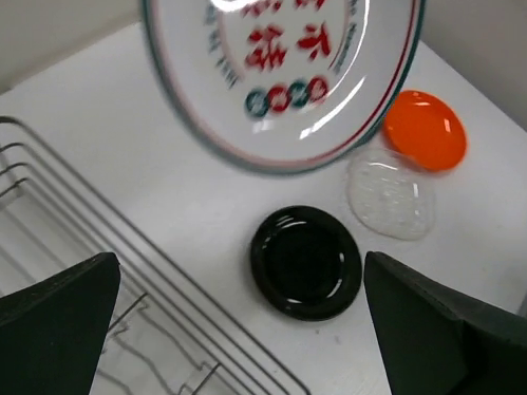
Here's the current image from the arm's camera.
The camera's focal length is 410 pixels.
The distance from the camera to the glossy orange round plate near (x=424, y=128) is 26.7 inches.
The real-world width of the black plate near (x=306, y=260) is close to 5.8 inches.
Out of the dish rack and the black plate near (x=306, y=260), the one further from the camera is the black plate.
